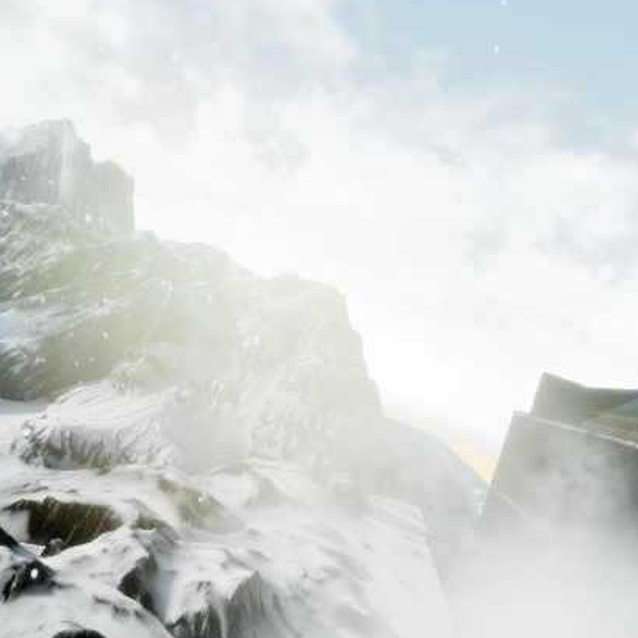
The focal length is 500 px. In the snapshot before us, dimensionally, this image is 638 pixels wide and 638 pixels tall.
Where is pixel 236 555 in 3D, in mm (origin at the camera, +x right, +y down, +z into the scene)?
(-1000, 2832, 6278)

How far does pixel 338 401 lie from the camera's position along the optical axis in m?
13.5

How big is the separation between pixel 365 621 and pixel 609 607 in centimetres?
243

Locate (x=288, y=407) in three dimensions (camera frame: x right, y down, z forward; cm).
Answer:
(-79, 219, 1286)

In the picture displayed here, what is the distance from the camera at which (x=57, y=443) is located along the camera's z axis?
887 cm

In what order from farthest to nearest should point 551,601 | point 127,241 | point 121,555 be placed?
point 127,241 → point 551,601 → point 121,555

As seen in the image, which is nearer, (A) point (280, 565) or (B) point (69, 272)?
(A) point (280, 565)

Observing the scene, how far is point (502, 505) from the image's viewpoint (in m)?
8.85

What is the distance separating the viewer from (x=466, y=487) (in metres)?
16.5

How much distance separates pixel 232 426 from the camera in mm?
12363

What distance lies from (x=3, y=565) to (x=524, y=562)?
6.31 m

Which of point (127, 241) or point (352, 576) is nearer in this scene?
point (352, 576)

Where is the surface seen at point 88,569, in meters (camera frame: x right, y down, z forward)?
(-2.17, 2.33, 4.85)

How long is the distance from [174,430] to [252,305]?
659cm

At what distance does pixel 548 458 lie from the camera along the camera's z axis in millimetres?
7586

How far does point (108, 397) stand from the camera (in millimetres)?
11603

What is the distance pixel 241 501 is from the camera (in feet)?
26.5

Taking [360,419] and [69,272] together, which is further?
[69,272]

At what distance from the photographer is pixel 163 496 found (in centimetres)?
707

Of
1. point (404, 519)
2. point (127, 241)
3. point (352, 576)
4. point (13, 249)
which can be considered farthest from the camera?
point (13, 249)

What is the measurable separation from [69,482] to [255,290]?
11331mm

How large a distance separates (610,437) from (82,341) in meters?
11.2

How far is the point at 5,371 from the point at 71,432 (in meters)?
3.32
